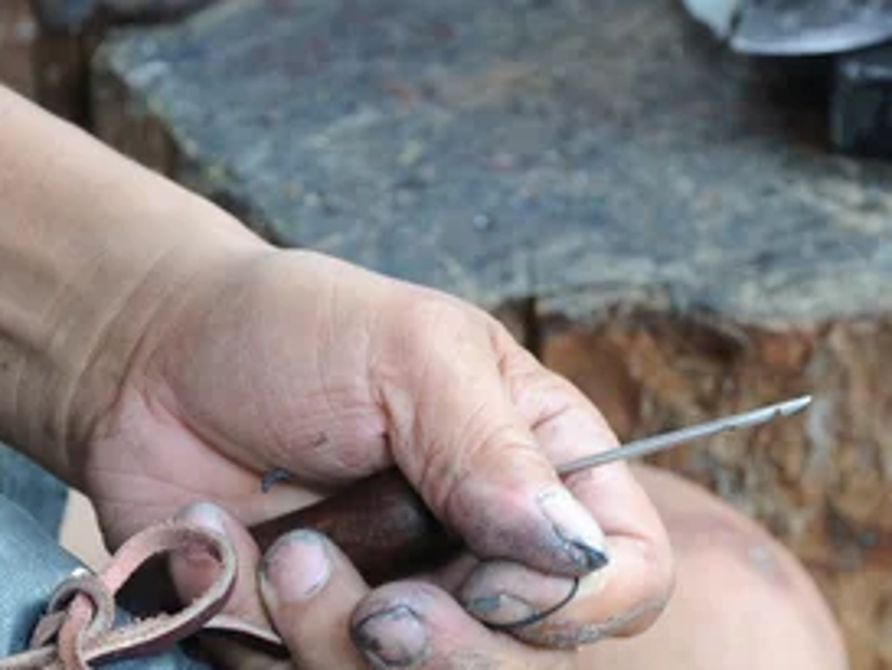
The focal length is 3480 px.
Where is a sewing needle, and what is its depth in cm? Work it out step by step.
Location: (687, 436)
Endpoints: (557, 472), (811, 400)
Size in the image = √((811 - 557)² + (472 - 400)²) = 264 px
Real size ≈ 5.6 cm
Distance from the camera = focal length · real size / size in the image = 3480 · 5.6 / 264 = 73.8 cm
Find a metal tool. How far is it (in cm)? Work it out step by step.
Location: (423, 540)
Endpoints: (259, 547), (808, 403)
Size in the image = √((808 - 259)² + (547 - 403)²) = 568 px
Real size ≈ 12.4 cm
Distance from the camera = focal length · real size / size in the image = 3480 · 12.4 / 568 = 76.0 cm
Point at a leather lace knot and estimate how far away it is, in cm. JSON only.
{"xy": [60, 658], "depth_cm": 68.0}
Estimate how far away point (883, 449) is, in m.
0.94
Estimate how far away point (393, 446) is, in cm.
76.3
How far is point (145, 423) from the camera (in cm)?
80.0
